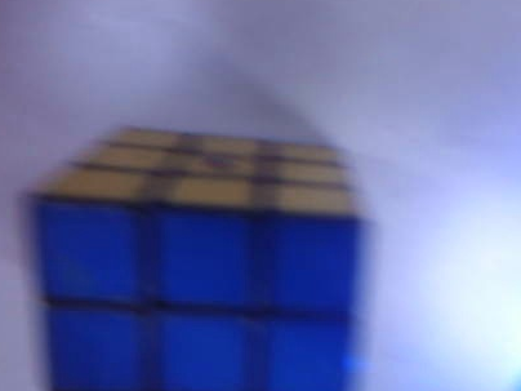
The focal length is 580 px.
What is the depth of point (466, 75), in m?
0.154
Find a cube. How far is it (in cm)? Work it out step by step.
Position in the image: (197, 256)
Opposite edges: (44, 301), (353, 301)
Span in pixels = 353 − 44 = 309 px
Physical span ≈ 5.5 cm
Distance = focal length × physical span ÷ span in pixels = 580 × 5.5 ÷ 309 = 10.3 cm
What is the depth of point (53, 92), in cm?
14.5
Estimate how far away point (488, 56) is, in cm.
15.3
